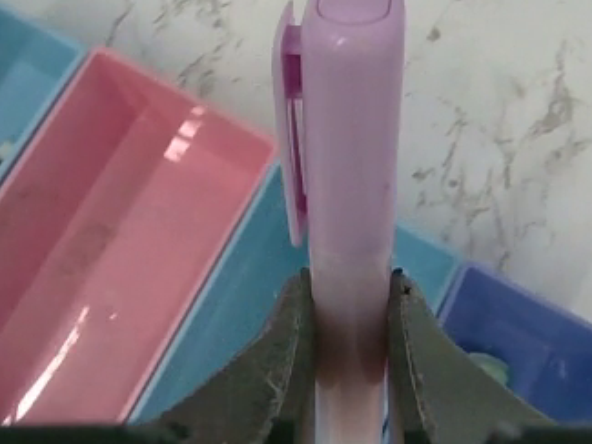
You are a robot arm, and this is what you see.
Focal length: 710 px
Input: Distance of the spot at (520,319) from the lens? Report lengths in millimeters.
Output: It's roughly 288 mm from the lens.
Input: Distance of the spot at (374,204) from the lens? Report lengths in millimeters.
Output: It's roughly 108 mm from the lens.
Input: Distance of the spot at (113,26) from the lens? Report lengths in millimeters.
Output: It's roughly 327 mm from the lens.
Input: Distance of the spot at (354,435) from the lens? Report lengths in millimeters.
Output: It's roughly 146 mm from the lens.
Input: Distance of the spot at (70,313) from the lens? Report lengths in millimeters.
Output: It's roughly 304 mm from the lens.
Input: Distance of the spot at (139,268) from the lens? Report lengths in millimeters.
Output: It's roughly 307 mm from the lens.
